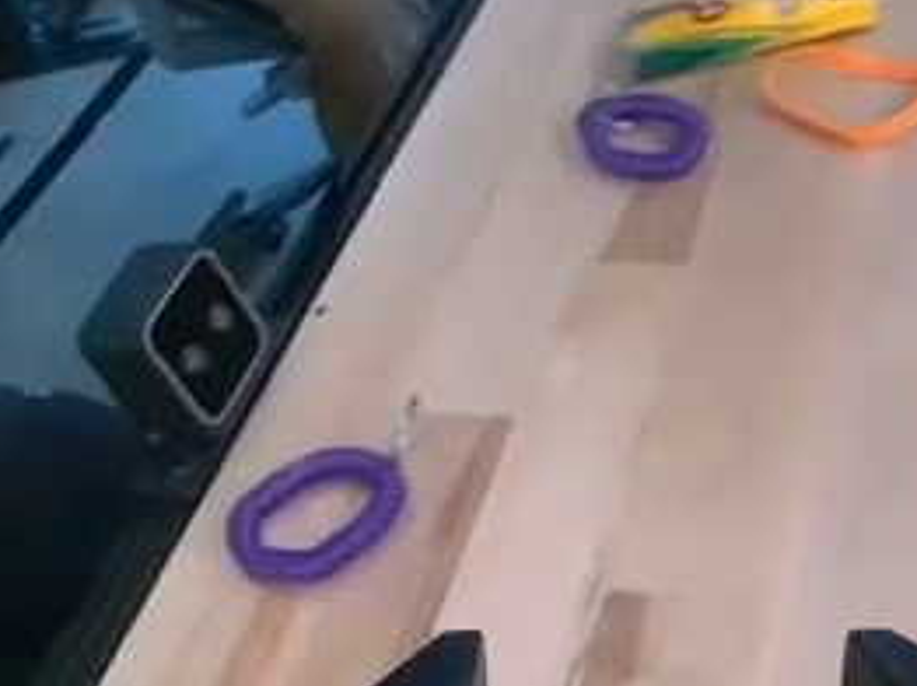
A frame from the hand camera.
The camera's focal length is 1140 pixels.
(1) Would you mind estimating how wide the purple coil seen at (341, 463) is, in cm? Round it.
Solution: 5 cm
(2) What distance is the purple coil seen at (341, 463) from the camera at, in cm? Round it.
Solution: 35 cm
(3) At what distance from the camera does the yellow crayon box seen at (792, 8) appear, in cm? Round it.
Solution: 43 cm
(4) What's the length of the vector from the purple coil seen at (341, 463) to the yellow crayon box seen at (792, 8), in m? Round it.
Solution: 0.25 m
